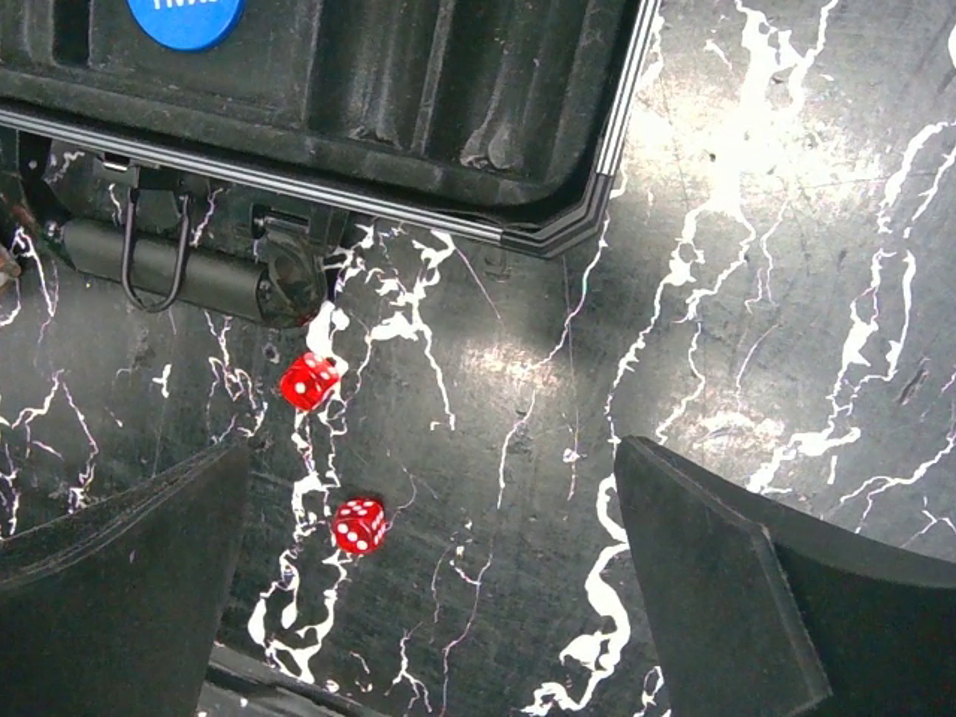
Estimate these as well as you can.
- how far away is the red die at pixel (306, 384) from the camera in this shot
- 25.9 cm
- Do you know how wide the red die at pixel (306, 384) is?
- 1.9 cm
